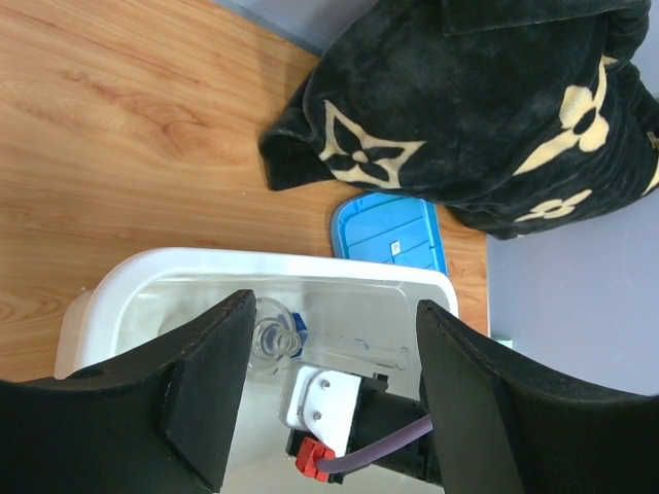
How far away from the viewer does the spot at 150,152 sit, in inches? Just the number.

14.8

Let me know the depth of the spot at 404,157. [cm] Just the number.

46.7

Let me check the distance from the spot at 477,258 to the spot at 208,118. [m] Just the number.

0.604

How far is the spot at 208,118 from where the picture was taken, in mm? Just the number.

419

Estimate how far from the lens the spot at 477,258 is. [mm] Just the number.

821

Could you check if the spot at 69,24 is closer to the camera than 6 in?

No.

